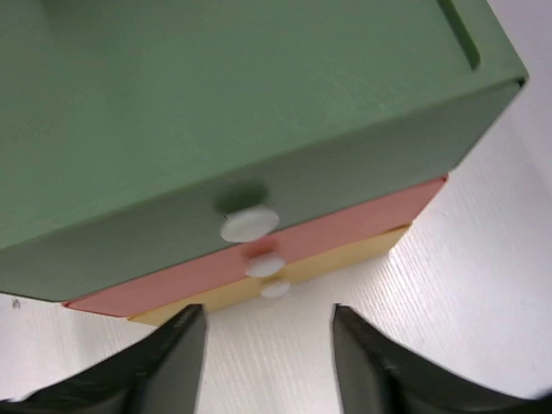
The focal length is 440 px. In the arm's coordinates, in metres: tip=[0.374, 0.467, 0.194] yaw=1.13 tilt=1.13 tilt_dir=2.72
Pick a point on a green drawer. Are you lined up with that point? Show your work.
Green drawer: pixel (96, 124)
Spot straight below the gripper: (283, 347)
Error right in the picture ≈ -0.052 m
Error up in the picture ≈ 0.055 m
Picture right, in the arm's axes = (cos(yaw), sin(yaw)) = (cos(1.13), sin(1.13)) = (0.427, 0.904)
Picture up, in the arm's axes = (-sin(yaw), cos(yaw)) = (-0.904, 0.427)
Move = error right × picture right + error up × picture up = -0.052 × (0.427, 0.904) + 0.055 × (-0.904, 0.427) = (-0.072, -0.024) m
Goal = tip + move = (0.374, 0.467) + (-0.072, -0.024) = (0.302, 0.443) m
Length of the move = √((-0.072)² + (-0.024)²) = 0.076 m
Lined up (within 0.02 m)? 0.076 ≥ 0.02, so no
